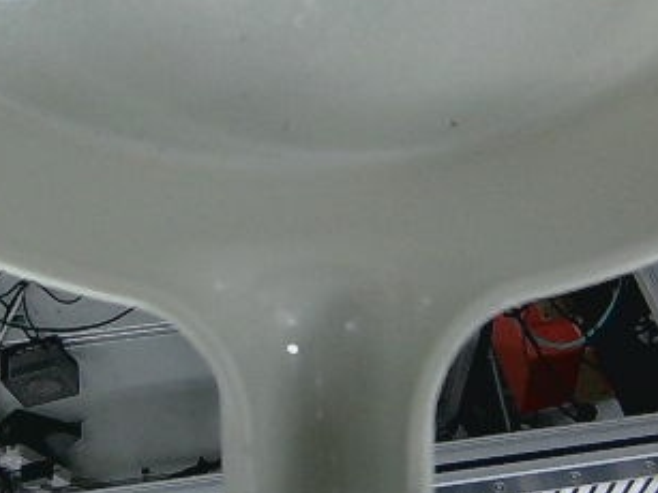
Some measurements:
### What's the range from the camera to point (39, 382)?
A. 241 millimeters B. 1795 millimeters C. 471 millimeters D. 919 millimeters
B

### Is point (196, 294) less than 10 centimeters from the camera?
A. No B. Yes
A

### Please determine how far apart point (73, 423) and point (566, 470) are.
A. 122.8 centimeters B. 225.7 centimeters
A

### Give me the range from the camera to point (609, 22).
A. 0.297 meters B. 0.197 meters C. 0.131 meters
B

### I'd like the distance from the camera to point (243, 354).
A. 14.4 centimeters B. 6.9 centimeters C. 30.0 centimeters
A

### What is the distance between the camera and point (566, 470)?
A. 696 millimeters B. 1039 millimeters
B

